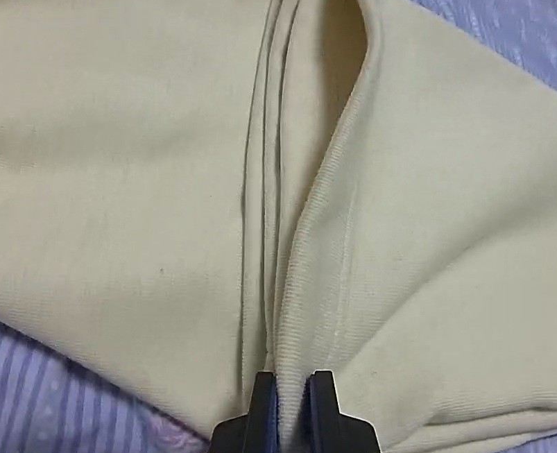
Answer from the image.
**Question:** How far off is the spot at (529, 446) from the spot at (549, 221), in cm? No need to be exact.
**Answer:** 12 cm

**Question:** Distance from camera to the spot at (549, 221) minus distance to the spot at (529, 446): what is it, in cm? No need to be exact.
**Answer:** 4 cm

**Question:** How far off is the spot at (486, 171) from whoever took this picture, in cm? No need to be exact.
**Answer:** 19 cm

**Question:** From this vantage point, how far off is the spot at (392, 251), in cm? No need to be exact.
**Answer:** 15 cm

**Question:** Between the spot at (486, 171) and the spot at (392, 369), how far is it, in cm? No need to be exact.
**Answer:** 12 cm

